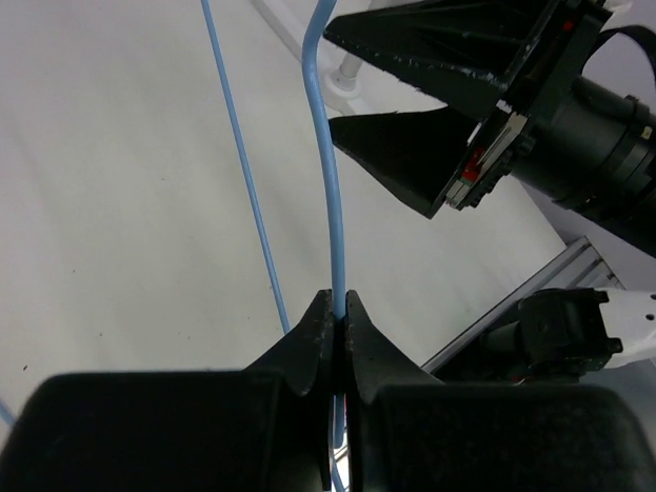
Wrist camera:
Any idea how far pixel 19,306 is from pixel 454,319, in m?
The segment joining pixel 19,306 and pixel 454,319 has a length of 0.445 metres.

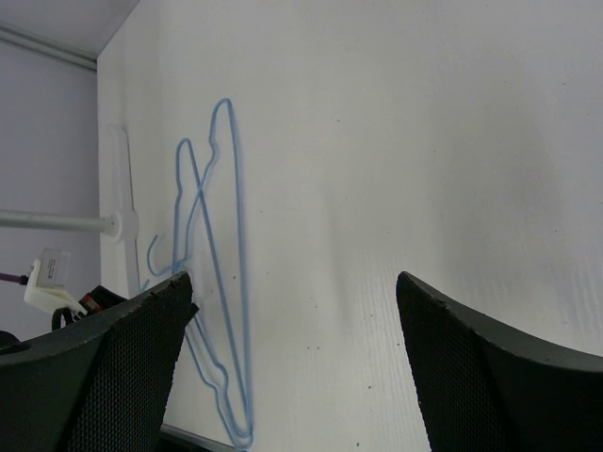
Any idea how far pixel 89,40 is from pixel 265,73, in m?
The segment joining pixel 89,40 and pixel 265,73 has a length of 0.598 metres.

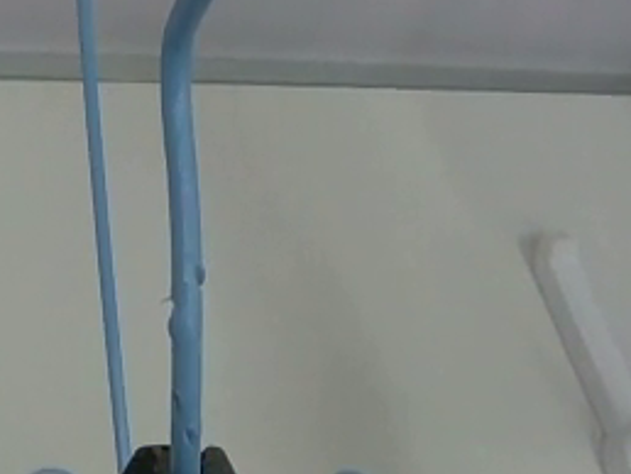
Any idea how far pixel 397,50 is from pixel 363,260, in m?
The segment joining pixel 397,50 and pixel 363,260 has a length of 0.207 metres.

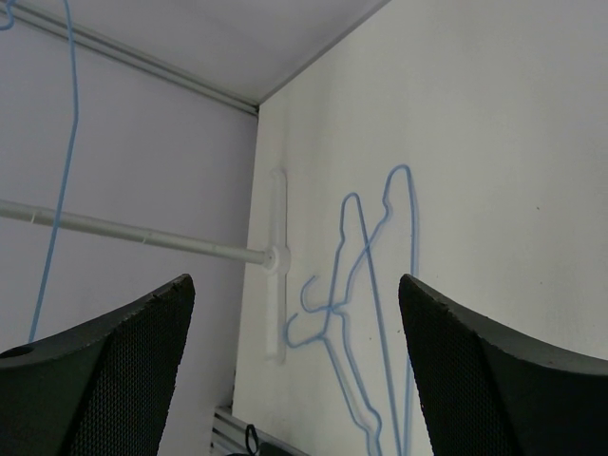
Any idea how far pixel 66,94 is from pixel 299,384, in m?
The segment joining pixel 66,94 and pixel 299,384 has a length of 0.703 metres.

